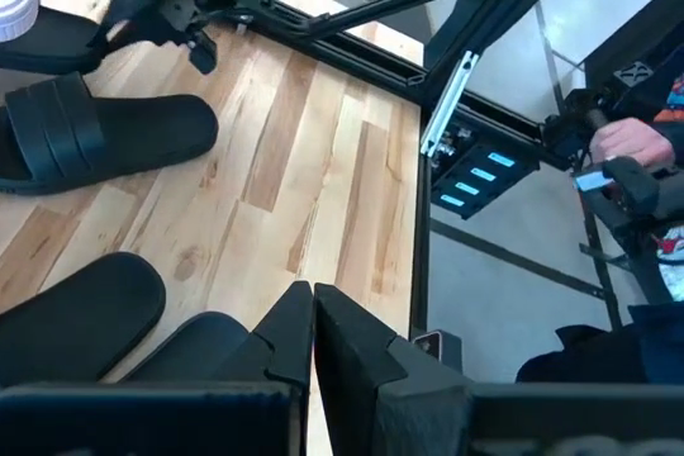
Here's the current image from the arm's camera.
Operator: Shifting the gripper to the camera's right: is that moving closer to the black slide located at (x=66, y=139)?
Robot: no
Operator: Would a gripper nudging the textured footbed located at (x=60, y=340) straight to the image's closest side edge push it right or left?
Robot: left
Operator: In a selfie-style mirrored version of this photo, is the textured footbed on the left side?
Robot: no
